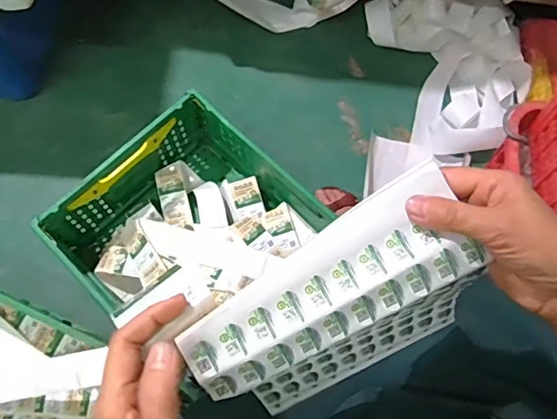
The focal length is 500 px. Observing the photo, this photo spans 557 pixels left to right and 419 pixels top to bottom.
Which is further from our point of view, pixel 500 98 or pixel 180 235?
pixel 500 98

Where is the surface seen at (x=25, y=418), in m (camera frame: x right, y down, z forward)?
(-0.481, 0.397, 0.965)

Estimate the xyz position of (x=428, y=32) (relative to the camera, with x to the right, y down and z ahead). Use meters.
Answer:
(0.380, -0.450, 1.275)

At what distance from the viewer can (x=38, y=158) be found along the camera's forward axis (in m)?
1.162

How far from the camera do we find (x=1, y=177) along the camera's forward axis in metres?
1.141

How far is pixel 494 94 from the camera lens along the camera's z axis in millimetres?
1170

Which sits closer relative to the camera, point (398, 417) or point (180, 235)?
point (398, 417)

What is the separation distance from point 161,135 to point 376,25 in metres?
0.621

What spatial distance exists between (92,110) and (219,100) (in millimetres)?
306

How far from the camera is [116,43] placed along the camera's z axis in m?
1.265

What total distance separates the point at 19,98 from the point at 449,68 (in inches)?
40.49

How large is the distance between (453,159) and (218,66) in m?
0.602

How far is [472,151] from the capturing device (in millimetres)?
1129

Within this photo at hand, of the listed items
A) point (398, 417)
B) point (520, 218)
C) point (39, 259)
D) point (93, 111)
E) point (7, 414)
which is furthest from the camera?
point (93, 111)

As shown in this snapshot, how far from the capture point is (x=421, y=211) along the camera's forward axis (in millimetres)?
334

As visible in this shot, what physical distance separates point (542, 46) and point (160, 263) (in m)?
0.990

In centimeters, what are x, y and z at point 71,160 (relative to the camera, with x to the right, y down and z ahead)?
(-48.5, -11.5, 117.3)

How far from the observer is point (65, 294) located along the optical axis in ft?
3.405

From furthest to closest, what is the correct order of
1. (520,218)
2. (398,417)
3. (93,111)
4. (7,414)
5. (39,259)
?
1. (93,111)
2. (39,259)
3. (7,414)
4. (398,417)
5. (520,218)

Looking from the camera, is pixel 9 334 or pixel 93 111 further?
pixel 93 111

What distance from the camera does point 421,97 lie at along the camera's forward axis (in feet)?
4.054

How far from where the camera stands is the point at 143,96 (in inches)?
48.22

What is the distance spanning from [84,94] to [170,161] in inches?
12.19
